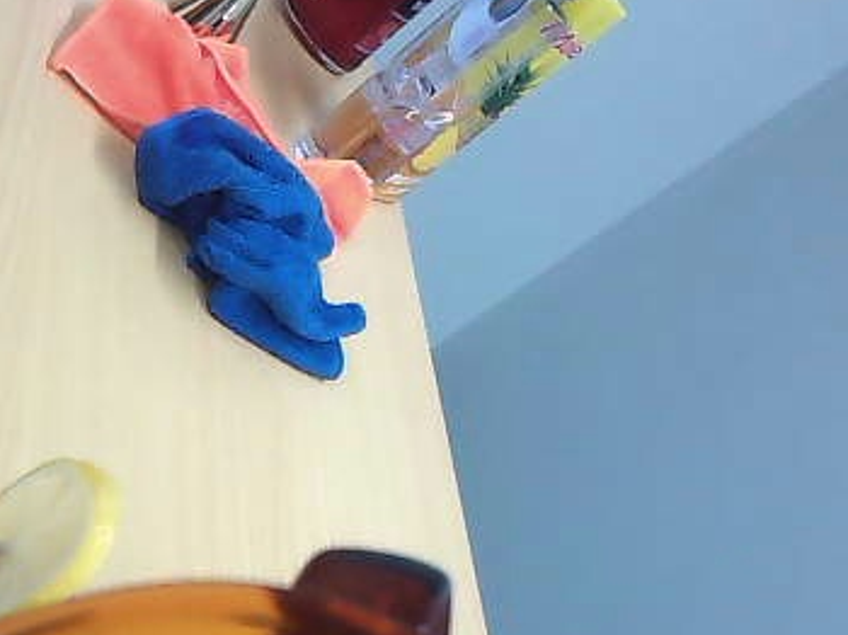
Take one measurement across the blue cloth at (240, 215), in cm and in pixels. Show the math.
Real span ≈ 17.7 cm
Edges: (177, 115), (341, 375)
Span in the image = sqrt((341 - 177)^2 + (375 - 115)^2) = 307 px
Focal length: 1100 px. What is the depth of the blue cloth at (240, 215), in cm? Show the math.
Distance from the camera = focal length * real span / span in the image = 1100 * 17.7 / 307 = 63.4 cm
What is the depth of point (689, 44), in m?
2.087
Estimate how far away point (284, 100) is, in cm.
84.7
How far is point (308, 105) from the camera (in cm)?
88.2
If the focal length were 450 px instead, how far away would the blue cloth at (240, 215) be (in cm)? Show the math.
Distance from the camera = focal length * real span / span in the image = 450 * 17.7 / 307 = 25.9 cm
